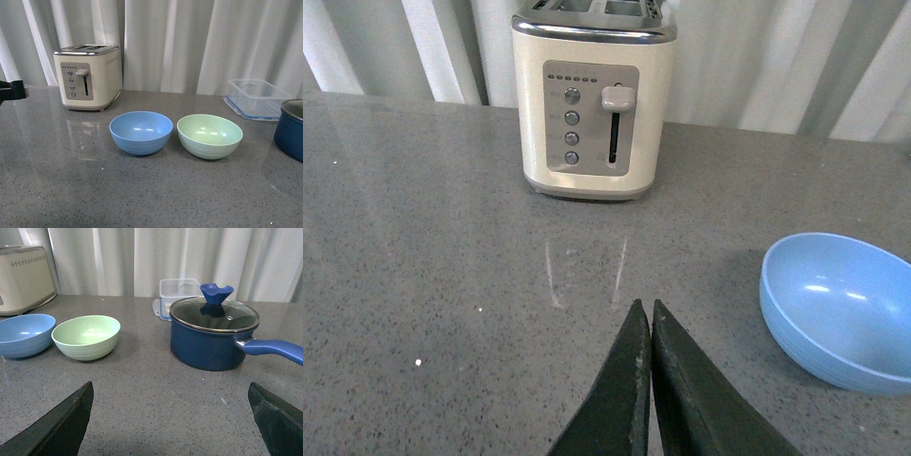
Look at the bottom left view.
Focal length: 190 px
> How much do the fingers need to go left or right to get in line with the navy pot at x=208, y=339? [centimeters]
Looks like 8.3 cm right.
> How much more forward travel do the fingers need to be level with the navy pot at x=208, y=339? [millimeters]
Looks like 191 mm.
